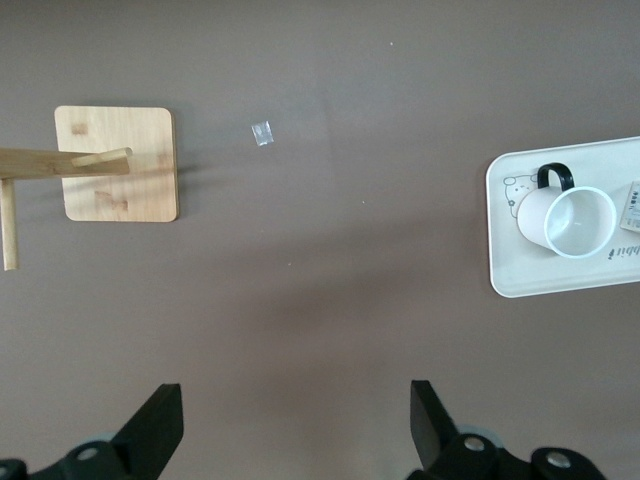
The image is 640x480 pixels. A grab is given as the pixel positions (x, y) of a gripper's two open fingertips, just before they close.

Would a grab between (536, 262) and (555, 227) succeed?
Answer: Yes

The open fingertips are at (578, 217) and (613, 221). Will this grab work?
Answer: Yes

